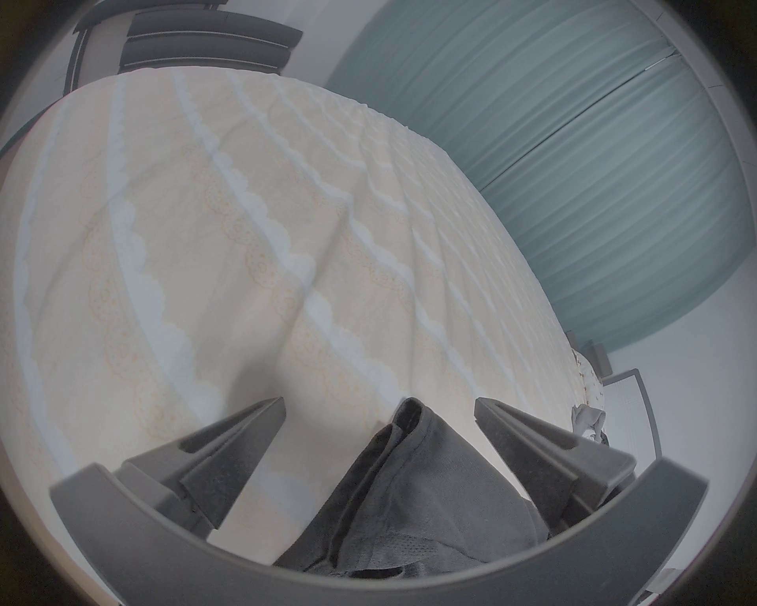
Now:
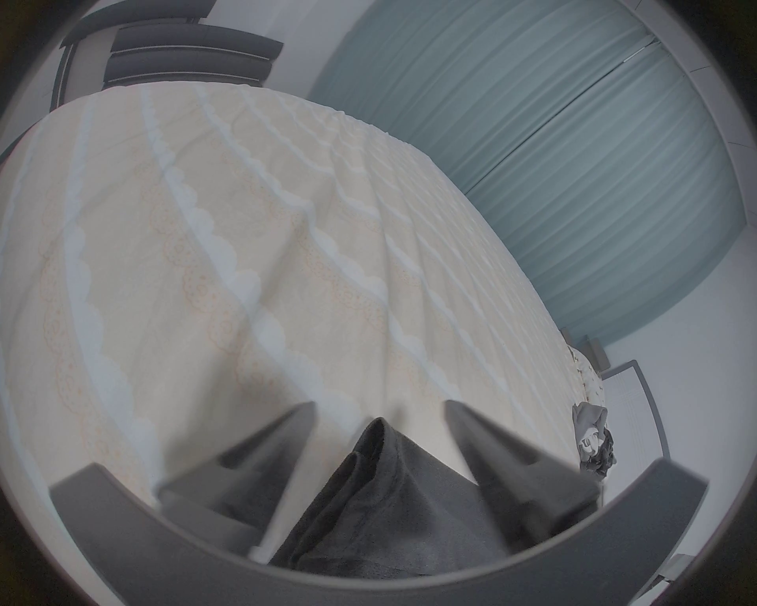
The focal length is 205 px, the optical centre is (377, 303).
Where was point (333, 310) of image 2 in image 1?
[372, 293]
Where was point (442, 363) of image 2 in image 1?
[460, 348]
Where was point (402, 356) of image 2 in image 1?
[427, 337]
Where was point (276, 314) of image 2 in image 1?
[327, 293]
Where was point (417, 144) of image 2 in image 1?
[434, 138]
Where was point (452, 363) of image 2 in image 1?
[467, 348]
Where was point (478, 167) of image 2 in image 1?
[494, 165]
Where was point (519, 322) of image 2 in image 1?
[527, 320]
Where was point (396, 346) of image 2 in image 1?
[422, 328]
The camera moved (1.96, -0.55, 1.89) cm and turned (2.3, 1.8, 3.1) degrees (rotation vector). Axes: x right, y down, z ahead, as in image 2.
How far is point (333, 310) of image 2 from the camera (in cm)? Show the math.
Match in image 1: (372, 293)
Lens distortion: small
Without the rotation = (372, 293) rotated by (-2.3, -1.8, -3.1) degrees = (365, 302)
Disparity in x = 365 - 333 = 32 px
Pixels from centre = 365 - 377 = -12 px
Depth = (focal length * move right - pixels from centre * move ahead) / disparity = (205 * 1.96 - (-12) * 1.89) / 32 = (401.8 - (-22.68)) / 32 = 424.48 / 32 = 13.3 cm
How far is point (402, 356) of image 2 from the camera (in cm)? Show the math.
Match in image 1: (427, 337)
Lens distortion: small
Without the rotation = (427, 337) rotated by (-2.3, -1.8, -3.1) degrees = (423, 343)
Disparity in x = 423 - 402 = 21 px
Pixels from centre = 423 - 377 = 46 px
Depth = (focal length * move right - pixels from centre * move ahead) / disparity = (205 * 1.96 - 46 * 1.89) / 21 = (401.8 - 86.94) / 21 = 314.86 / 21 = 15.0 cm
